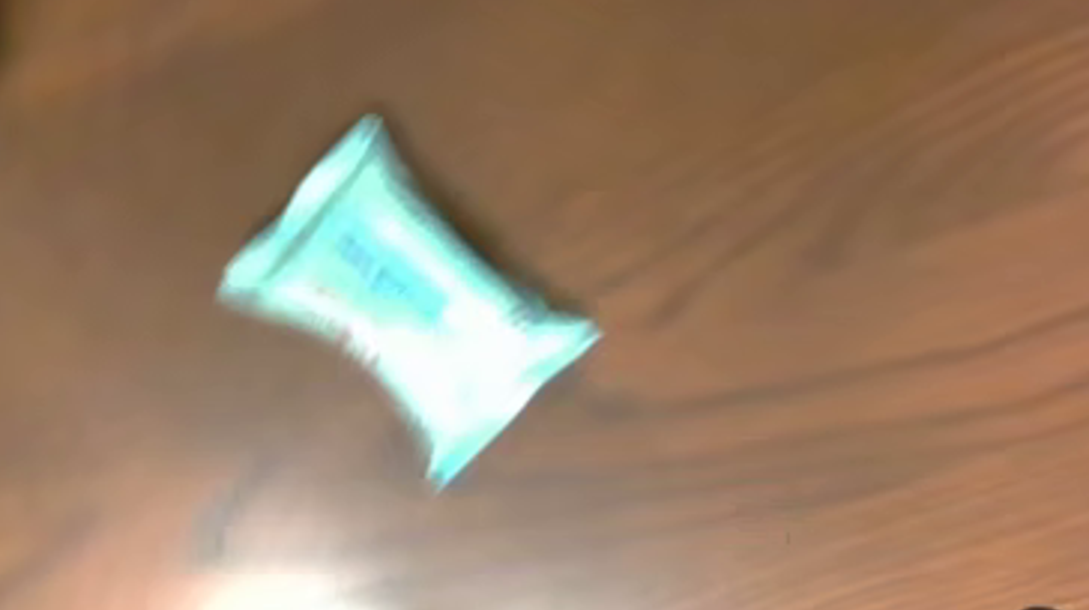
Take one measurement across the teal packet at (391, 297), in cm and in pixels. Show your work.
True size ~ 12.6 cm
Opposite edges: (293, 202), (514, 416)
Size in the image = sqrt((514 - 293)**2 + (416 - 202)**2) = 308 px
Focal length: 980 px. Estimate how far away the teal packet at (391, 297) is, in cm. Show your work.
Depth = focal length * true size / size in the image = 980 * 12.6 / 308 = 40.1 cm
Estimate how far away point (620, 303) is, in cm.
41.4
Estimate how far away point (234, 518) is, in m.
0.432
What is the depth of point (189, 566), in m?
0.434
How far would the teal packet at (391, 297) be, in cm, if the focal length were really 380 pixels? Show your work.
Depth = focal length * true size / size in the image = 380 * 12.6 / 308 = 15.5 cm
